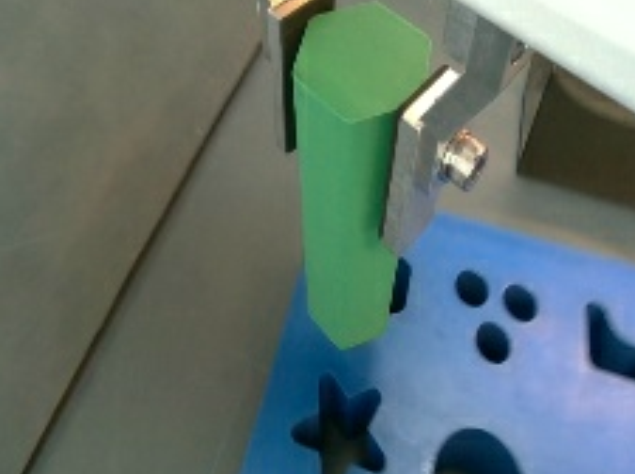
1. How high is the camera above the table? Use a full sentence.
The camera is 10.2 inches above the table.
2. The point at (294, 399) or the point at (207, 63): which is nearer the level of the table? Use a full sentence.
Of the point at (294, 399) and the point at (207, 63), the point at (207, 63) is lower.
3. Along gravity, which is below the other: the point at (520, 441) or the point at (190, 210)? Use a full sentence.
Of the point at (520, 441) and the point at (190, 210), the point at (190, 210) is lower.
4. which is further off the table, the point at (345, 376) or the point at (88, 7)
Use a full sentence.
The one that's higher is the point at (88, 7).
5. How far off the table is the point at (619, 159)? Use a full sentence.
Relative to the table, the height of the point at (619, 159) is 1.2 inches.
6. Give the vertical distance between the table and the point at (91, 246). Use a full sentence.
The point at (91, 246) is 1.1 inches above the table.
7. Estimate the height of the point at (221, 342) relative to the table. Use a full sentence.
The point at (221, 342) is 0.0 inches above the table.
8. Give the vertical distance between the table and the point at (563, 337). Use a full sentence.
Relative to the table, the height of the point at (563, 337) is 1.9 inches.
